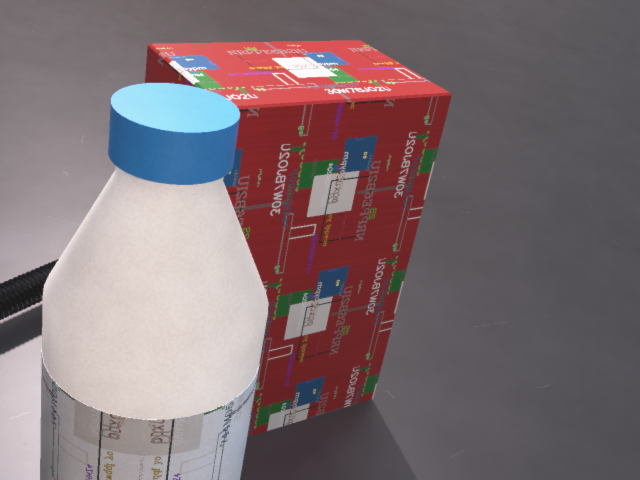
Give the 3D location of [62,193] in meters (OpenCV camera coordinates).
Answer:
(-0.156, -0.028, 0.512)

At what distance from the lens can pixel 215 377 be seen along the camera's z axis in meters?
0.209

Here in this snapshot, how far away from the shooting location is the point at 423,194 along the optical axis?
1.114 ft

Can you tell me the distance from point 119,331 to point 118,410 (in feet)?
0.071

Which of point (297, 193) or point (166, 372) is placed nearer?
point (166, 372)

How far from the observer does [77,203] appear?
0.504 meters

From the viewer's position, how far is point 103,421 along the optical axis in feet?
0.684

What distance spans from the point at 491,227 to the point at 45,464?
0.396 m

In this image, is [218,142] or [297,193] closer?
[218,142]

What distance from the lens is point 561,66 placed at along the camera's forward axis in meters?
0.963

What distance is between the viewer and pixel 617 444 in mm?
395

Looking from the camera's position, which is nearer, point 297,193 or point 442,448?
point 297,193

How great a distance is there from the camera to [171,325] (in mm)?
199

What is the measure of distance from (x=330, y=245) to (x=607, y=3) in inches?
46.29

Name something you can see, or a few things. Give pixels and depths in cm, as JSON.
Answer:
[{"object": "bottle", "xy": [154, 305], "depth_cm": 19.8}]

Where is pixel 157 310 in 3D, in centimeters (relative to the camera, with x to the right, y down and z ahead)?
(-3.8, 1.7, 19.8)

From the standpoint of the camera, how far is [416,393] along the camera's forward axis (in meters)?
0.402

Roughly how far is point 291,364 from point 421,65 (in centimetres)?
58.5
